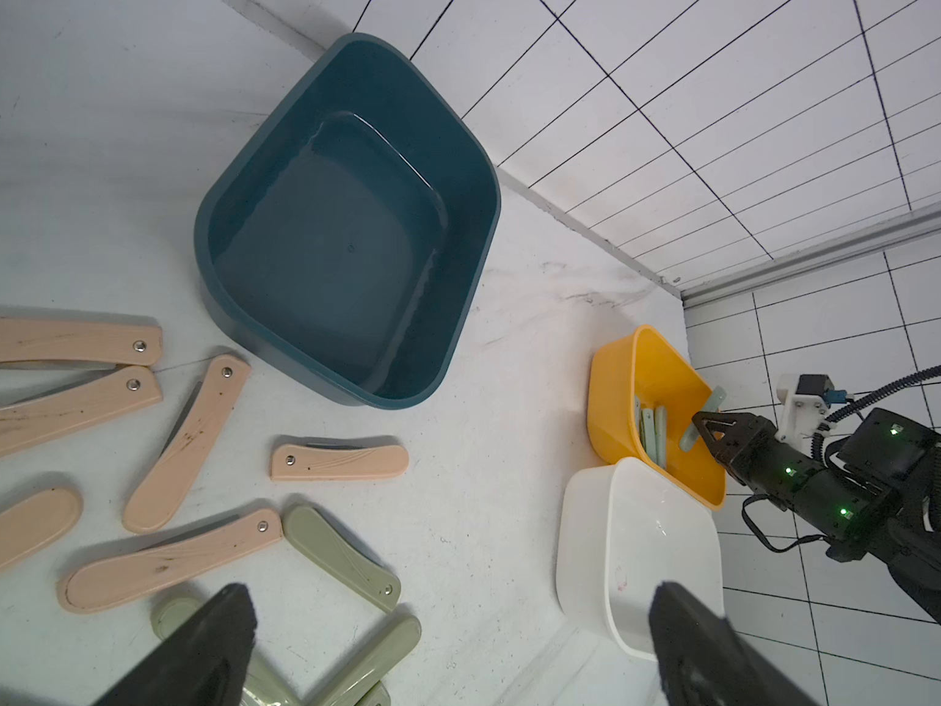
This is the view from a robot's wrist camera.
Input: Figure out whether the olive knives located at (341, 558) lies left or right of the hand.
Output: Left for the olive knives located at (341, 558).
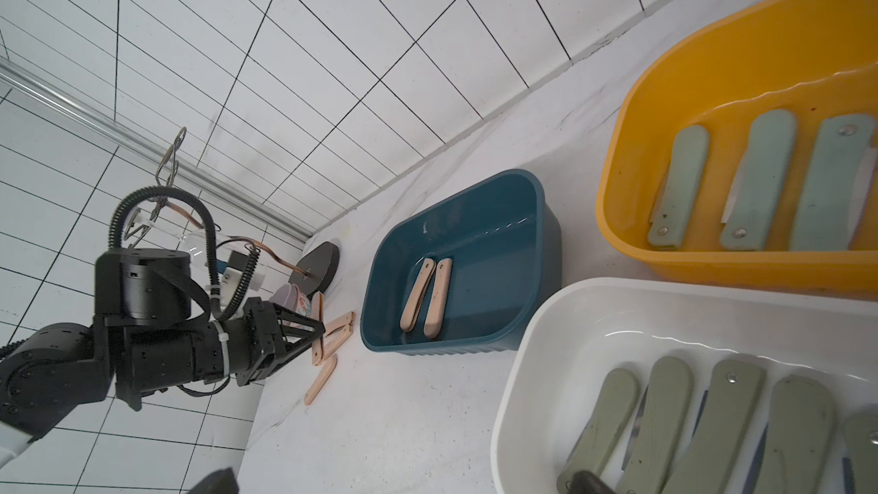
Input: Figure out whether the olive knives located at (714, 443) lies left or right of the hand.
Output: Right for the olive knives located at (714, 443).
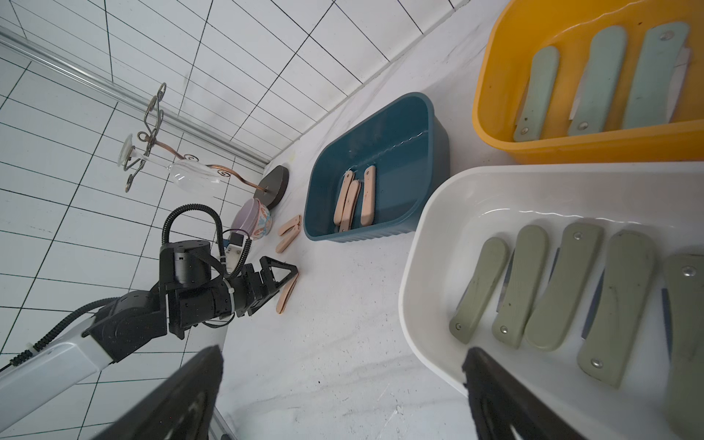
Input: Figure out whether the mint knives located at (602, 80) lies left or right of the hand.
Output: Right for the mint knives located at (602, 80).
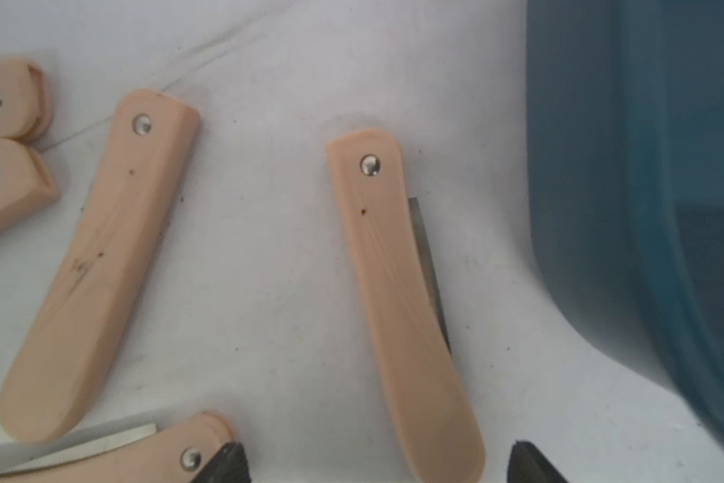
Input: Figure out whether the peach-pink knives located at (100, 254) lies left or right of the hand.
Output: Left for the peach-pink knives located at (100, 254).
